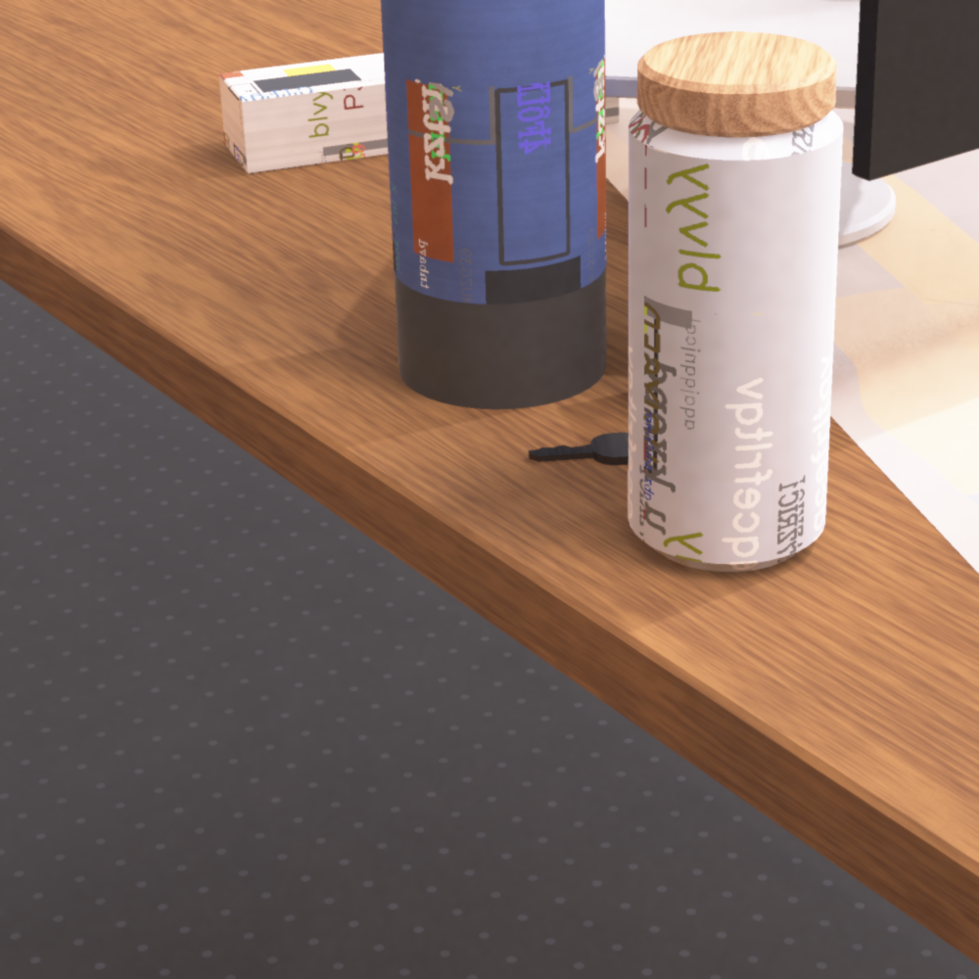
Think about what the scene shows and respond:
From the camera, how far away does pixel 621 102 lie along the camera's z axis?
3.655 feet

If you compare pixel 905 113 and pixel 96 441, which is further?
pixel 96 441

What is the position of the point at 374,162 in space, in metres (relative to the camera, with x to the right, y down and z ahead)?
(-0.053, -0.150, 1.046)

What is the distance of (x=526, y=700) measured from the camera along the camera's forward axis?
1767 mm

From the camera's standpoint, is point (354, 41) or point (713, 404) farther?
point (354, 41)

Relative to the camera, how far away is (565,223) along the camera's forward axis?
0.782 metres

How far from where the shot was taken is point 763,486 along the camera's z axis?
26.71 inches

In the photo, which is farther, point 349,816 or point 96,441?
point 96,441

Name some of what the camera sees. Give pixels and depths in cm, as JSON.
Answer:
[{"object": "jar", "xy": [731, 297], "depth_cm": 65.0}]

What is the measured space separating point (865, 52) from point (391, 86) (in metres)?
0.165

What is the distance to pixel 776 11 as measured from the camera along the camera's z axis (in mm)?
889

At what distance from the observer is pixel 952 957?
147.8cm

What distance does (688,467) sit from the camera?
2.226 feet

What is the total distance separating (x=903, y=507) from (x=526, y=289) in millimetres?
151

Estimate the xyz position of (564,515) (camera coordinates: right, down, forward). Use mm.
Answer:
(24, 8, 733)

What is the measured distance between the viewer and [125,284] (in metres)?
0.921

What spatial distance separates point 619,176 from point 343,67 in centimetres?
14.3

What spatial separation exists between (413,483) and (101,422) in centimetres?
152.4
